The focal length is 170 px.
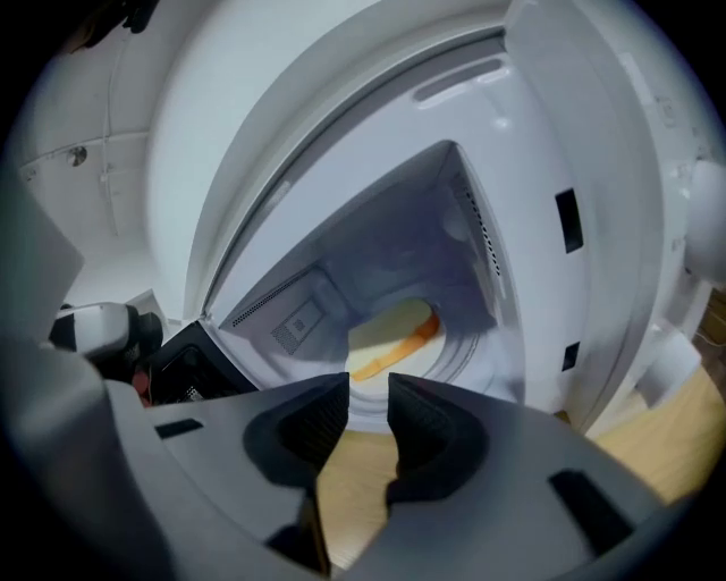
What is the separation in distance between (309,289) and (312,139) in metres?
0.33

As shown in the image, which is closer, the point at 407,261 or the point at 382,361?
the point at 382,361

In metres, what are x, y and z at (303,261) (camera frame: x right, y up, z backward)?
(-0.124, 0.057, -0.330)

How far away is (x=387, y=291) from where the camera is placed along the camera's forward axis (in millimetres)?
392

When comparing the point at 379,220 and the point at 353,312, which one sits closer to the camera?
the point at 379,220

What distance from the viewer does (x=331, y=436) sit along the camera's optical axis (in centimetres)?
8.1

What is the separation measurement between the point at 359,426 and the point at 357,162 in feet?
0.84

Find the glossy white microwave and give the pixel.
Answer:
[545,170]

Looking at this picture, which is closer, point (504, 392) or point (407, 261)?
point (504, 392)

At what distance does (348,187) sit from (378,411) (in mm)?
213

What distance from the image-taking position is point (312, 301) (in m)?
0.37

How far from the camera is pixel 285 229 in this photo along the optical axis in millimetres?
80

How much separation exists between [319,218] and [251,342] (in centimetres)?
22.9

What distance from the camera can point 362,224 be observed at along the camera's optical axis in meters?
0.31

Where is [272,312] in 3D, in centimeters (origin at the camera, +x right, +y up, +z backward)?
(-15.9, -3.9, -27.3)

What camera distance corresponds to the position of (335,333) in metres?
0.37

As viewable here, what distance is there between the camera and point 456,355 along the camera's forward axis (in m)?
0.17

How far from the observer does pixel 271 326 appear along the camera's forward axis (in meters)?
0.27
